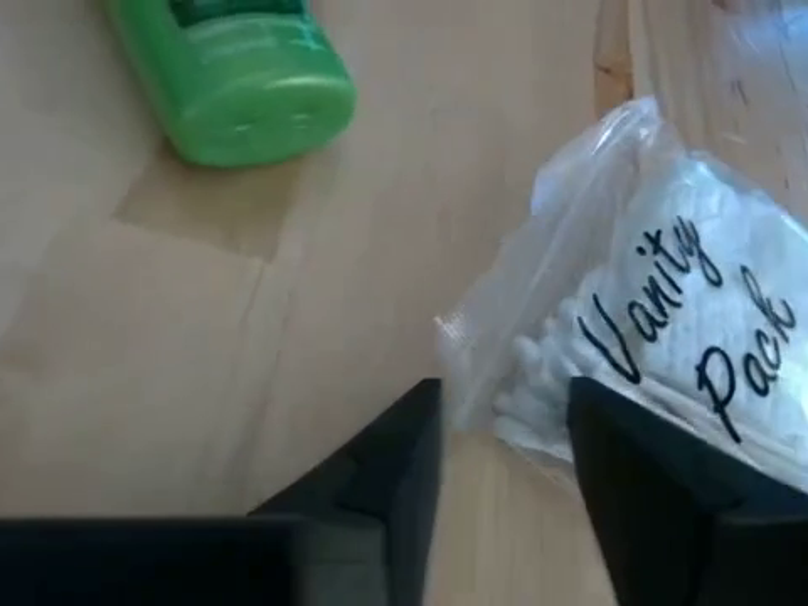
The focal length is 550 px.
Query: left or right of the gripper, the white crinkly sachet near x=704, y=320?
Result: Right
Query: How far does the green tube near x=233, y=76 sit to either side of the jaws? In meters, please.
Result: Left: 0.052 meters
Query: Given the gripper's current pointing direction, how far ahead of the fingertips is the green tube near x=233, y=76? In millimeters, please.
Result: 11 millimeters
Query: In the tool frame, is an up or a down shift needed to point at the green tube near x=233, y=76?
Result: Up
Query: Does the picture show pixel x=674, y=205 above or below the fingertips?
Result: Above
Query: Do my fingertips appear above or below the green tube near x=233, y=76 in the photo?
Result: Below
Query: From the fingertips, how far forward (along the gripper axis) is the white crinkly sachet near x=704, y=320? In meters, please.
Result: 0.005 meters
